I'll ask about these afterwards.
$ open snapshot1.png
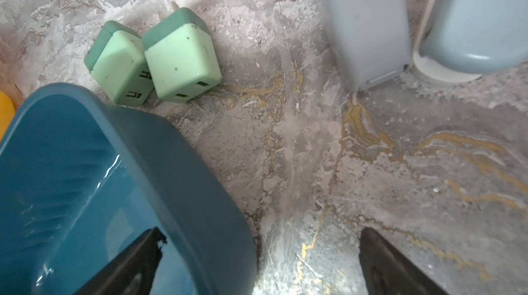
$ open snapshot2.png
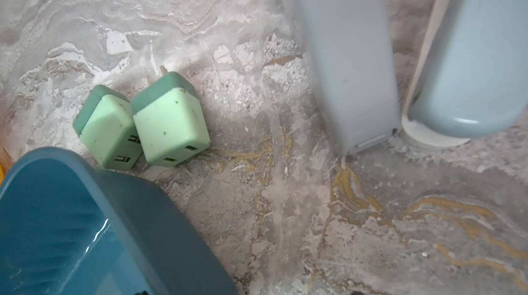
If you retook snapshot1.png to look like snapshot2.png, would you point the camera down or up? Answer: up
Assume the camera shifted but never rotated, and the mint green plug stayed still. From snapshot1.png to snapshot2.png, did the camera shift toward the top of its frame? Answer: yes
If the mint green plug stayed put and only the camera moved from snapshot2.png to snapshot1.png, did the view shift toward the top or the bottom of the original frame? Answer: the bottom
